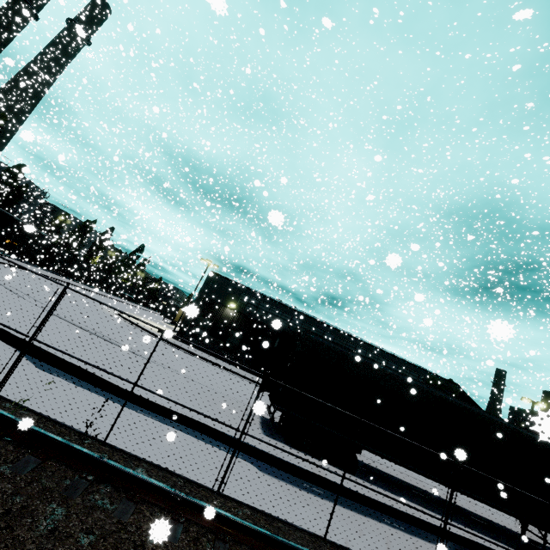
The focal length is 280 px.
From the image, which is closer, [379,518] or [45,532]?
[45,532]

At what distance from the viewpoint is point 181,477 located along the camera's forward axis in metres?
4.70

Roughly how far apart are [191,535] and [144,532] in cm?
59

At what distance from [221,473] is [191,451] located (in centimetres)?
82

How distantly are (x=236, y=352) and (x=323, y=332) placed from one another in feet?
31.5

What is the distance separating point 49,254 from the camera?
44.8 meters

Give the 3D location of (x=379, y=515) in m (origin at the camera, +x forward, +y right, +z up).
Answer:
(8.08, 3.07, -7.06)

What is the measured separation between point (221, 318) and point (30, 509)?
26342 millimetres

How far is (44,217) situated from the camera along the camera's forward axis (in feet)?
216

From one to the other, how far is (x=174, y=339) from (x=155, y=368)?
55.0 feet

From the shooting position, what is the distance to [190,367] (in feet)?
56.6

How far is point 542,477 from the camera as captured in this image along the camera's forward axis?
31.6ft

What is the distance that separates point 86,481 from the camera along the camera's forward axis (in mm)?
3439

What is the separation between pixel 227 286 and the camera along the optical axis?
2972 centimetres

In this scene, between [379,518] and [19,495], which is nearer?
[19,495]

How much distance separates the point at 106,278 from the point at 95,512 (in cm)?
6906

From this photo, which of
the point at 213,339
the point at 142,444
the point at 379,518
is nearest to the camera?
the point at 142,444

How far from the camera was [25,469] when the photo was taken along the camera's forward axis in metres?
3.25

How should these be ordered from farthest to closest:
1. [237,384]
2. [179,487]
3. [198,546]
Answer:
[237,384]
[179,487]
[198,546]

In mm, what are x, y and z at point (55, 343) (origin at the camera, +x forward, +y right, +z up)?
(8617, -6880, -2141)

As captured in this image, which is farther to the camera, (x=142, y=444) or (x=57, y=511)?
(x=142, y=444)

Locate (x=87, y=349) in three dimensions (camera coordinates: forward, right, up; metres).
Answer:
(9.57, -6.53, -2.59)

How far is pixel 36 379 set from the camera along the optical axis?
6031mm
